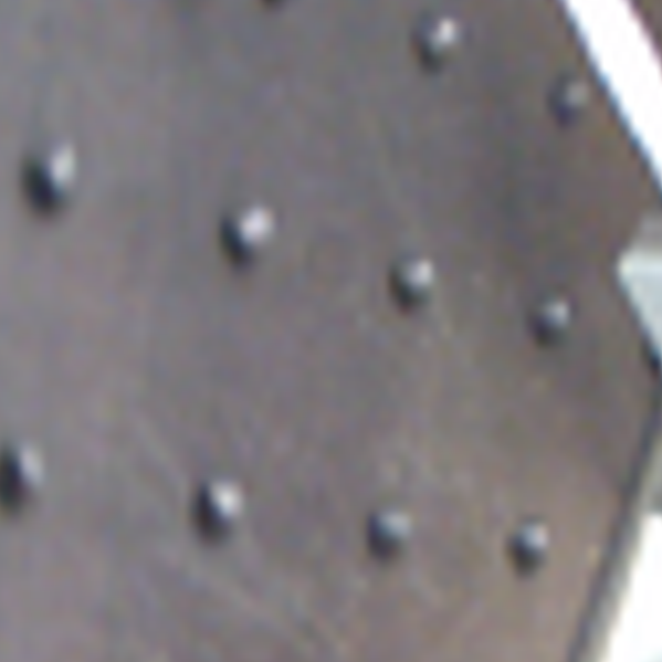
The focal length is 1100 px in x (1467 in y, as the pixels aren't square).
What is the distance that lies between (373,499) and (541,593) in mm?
32

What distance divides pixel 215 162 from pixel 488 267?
42 mm

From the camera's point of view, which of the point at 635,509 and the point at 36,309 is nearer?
the point at 36,309

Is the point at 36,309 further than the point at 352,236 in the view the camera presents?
No

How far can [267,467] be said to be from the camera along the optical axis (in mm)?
132

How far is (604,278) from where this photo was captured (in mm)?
161

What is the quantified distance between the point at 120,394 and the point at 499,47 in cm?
6.5

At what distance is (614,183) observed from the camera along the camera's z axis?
16.2cm

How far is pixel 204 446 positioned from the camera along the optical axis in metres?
0.128

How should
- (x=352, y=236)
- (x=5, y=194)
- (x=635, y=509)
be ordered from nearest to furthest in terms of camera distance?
(x=5, y=194), (x=352, y=236), (x=635, y=509)

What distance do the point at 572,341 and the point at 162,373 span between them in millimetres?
64

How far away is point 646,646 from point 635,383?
0.031 m

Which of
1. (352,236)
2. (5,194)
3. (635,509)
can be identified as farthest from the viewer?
(635,509)

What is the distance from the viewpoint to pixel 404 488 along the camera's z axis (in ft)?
0.469

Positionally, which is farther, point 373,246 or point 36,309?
point 373,246

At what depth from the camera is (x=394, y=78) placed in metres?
0.141

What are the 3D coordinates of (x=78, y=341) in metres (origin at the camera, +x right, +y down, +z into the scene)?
(-0.028, 0.001, 0.120)

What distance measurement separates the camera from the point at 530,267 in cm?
15.4

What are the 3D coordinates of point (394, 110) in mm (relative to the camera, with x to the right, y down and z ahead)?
(8, -21, 141)

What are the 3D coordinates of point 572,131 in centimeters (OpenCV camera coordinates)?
(3.5, -2.2, 15.7)

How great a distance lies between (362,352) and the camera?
0.456ft

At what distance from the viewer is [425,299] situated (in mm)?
144

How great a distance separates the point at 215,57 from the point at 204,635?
0.051 m
